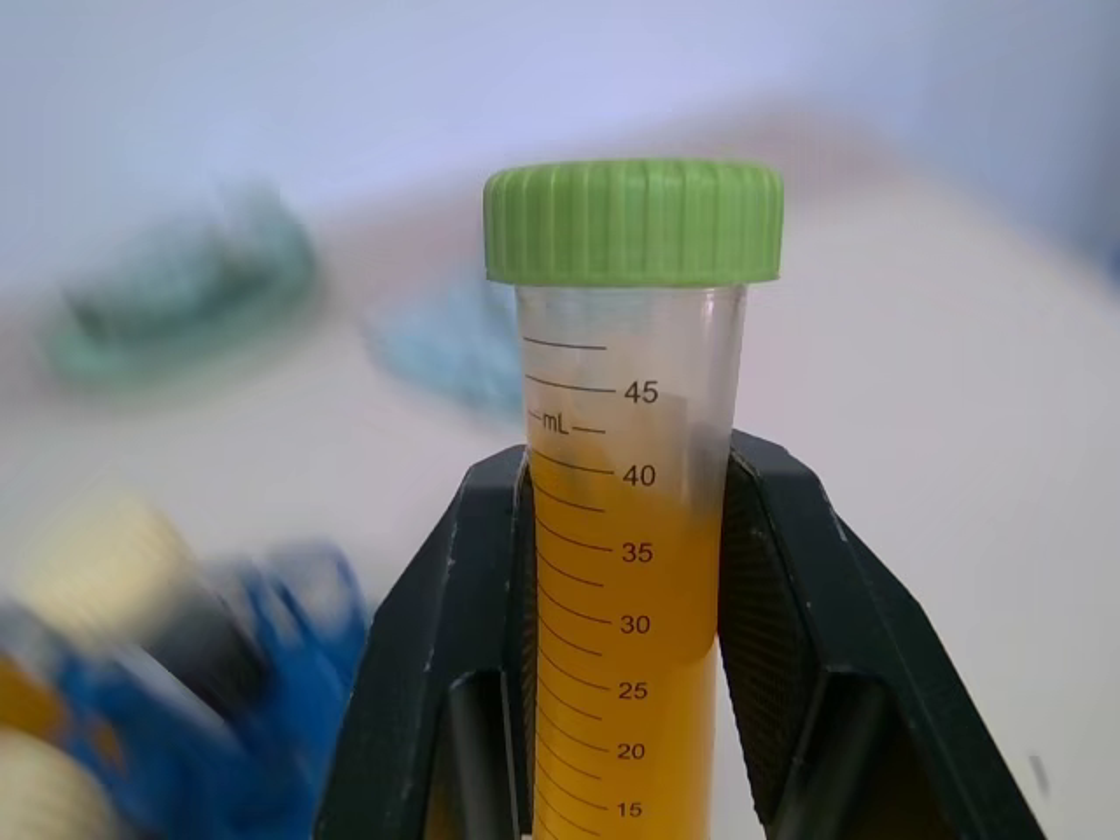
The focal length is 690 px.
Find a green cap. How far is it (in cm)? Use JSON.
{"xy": [597, 223], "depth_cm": 6.7}
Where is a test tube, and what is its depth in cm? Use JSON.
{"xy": [632, 258], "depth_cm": 6.7}
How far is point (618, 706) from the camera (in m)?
0.088
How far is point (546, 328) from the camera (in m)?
0.075
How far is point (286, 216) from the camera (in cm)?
48.9
